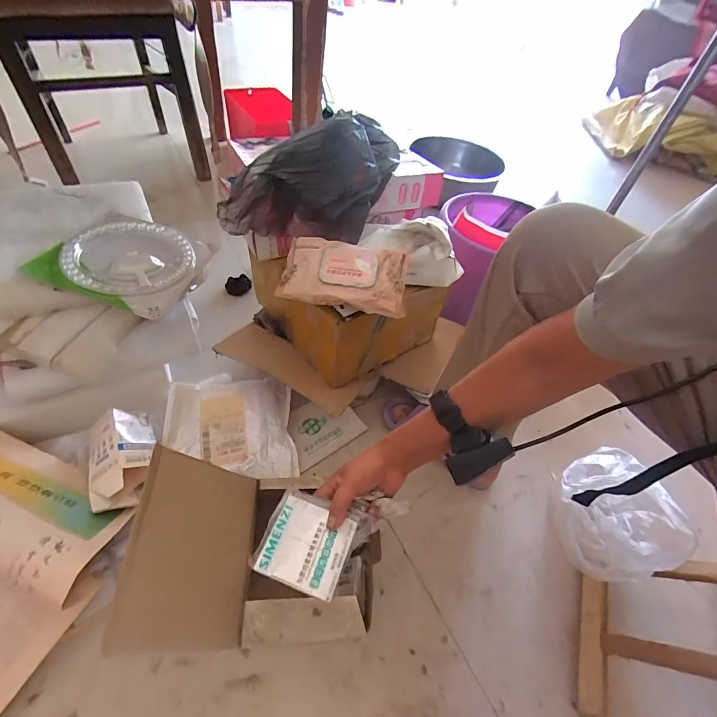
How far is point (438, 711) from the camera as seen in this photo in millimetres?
495

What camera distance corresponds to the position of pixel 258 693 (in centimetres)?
48.6

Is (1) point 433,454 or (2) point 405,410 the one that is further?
(2) point 405,410

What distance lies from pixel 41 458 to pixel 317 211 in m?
0.576

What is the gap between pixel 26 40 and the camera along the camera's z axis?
124.3 cm

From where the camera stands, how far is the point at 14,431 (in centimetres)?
62.2

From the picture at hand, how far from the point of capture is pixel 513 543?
0.652m

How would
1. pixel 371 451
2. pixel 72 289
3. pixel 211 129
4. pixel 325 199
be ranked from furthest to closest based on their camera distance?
pixel 211 129 > pixel 72 289 > pixel 325 199 > pixel 371 451

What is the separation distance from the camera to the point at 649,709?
0.530 meters

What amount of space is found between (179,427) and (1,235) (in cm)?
50.2

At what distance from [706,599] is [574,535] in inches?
10.46

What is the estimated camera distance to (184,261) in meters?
0.731

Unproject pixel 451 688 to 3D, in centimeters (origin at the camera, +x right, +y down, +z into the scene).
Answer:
(12.6, 44.9, 51.3)

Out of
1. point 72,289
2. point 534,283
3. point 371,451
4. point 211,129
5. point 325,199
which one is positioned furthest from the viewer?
point 211,129

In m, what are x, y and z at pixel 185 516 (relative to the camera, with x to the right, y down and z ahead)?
(-0.213, 0.195, 0.465)

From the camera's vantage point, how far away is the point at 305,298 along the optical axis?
1.753 ft

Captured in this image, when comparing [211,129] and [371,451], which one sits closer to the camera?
[371,451]

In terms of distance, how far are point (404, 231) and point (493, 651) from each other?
0.638 m

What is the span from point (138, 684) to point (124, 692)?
0.050ft

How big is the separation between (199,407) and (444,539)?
19.14 inches

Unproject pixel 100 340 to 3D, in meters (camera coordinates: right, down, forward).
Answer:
(-0.421, -0.029, 0.616)

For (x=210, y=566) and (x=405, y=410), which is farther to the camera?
(x=405, y=410)

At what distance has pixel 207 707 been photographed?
47.5cm
